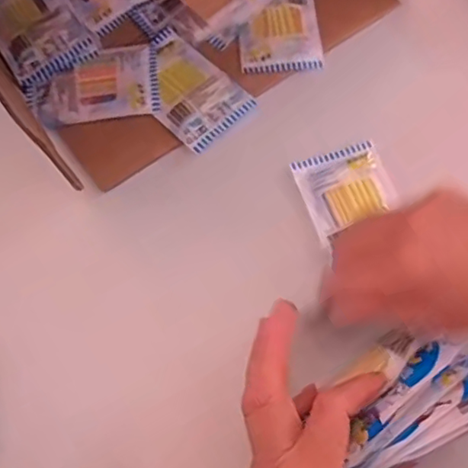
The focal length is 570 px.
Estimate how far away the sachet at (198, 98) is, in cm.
44.0
